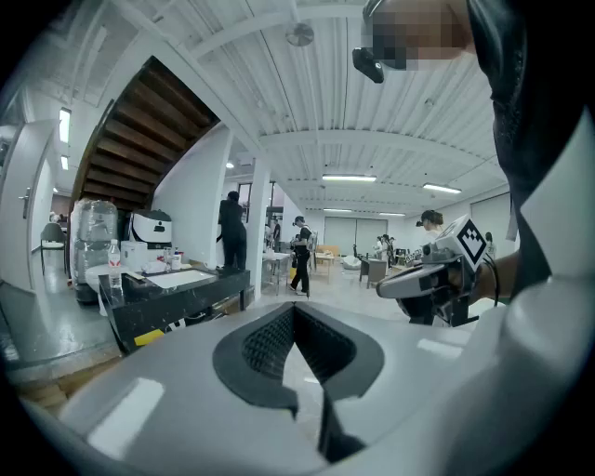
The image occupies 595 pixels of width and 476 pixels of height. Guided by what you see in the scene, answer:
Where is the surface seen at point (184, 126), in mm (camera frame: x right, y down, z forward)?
(-1480, -1450, 1300)

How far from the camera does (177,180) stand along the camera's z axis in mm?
1814

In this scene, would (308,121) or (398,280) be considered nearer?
(398,280)

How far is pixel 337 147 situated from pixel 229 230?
2412 mm

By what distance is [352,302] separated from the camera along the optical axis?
8.517 feet

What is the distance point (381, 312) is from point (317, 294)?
4.528 feet

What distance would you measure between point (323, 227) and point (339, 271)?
187.7 centimetres

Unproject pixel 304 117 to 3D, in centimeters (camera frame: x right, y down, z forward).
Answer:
(13.4, -172.5, 170.6)

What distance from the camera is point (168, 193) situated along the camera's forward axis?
1.843 m

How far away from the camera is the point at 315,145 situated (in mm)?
2360

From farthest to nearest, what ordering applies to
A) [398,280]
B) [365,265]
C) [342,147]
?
[365,265], [342,147], [398,280]

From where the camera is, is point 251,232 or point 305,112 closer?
point 305,112

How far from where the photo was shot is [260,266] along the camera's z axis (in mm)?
2514

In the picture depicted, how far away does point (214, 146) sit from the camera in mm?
1684

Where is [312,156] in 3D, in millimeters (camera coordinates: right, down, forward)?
(372, -1675, 2758)

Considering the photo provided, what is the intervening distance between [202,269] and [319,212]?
4.509 metres

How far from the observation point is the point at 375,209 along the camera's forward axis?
4345 millimetres

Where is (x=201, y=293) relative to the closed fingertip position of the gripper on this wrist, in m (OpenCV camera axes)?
(-0.548, 0.282, 0.577)

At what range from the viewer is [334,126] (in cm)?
183.0

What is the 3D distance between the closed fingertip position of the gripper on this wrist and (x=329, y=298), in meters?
3.050

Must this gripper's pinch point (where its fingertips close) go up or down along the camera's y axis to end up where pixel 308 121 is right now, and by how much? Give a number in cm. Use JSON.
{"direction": "up", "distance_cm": 176.8}

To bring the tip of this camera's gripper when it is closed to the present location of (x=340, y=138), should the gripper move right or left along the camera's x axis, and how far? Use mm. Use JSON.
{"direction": "right", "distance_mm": 689}

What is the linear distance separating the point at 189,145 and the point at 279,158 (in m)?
1.850

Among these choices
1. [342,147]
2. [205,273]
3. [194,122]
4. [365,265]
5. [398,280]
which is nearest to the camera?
[398,280]

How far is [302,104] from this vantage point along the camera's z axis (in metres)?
1.466

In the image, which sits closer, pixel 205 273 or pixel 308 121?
pixel 205 273

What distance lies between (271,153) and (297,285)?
9.569ft
